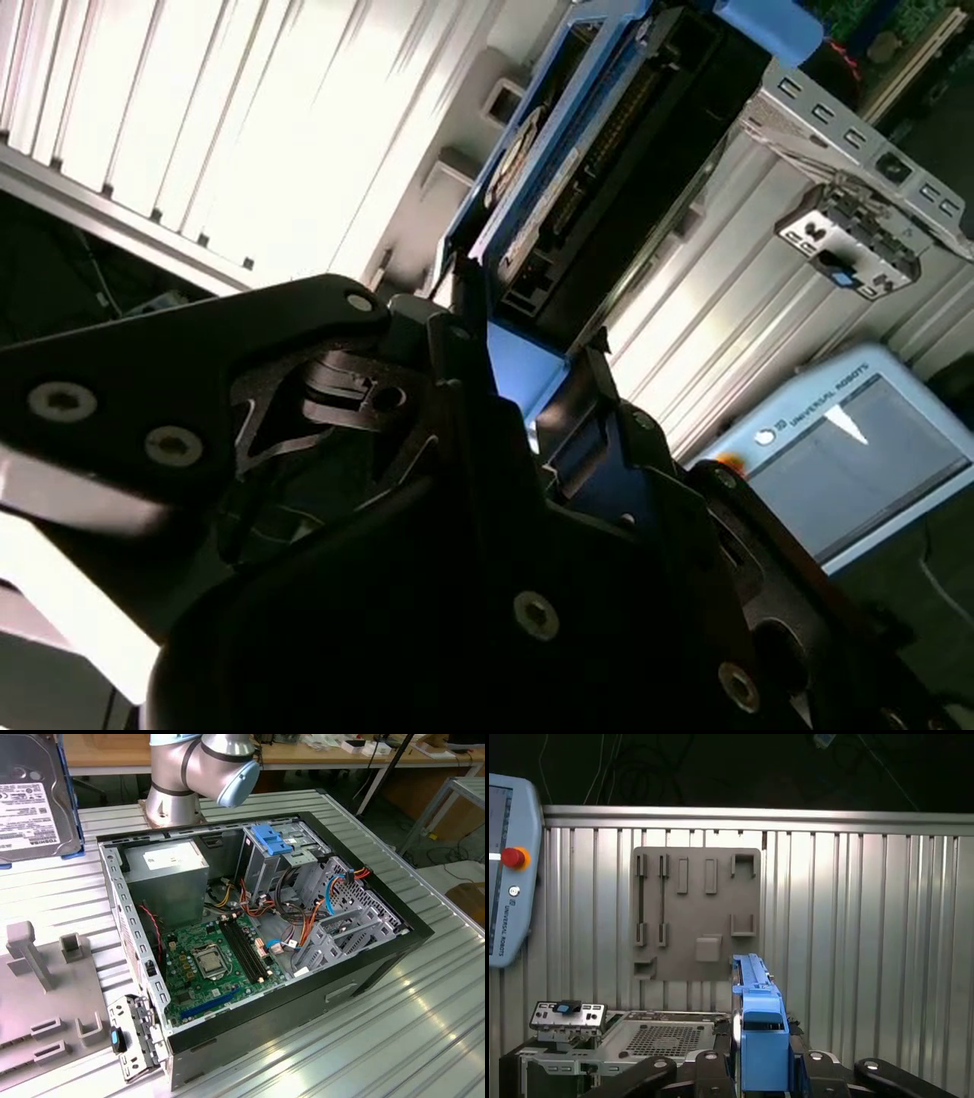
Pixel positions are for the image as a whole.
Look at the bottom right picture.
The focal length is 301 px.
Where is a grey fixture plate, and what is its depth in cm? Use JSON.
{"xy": [695, 911], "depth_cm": 48.8}
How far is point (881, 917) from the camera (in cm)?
49.8
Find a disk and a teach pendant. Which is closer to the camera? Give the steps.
Disk: pixel (759, 1025), depth ≈ 13.5 cm
Teach pendant: pixel (507, 871), depth ≈ 45.5 cm
Depths: 13.5 < 45.5
Answer: disk
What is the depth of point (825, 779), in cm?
130.2
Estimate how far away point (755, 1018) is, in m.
0.133
